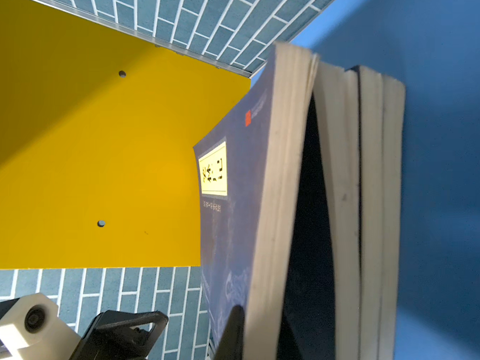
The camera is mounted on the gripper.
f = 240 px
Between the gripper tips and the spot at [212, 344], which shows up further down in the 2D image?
The spot at [212, 344]
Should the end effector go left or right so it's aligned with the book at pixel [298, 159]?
Right
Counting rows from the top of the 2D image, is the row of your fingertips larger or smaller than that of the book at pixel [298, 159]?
Larger
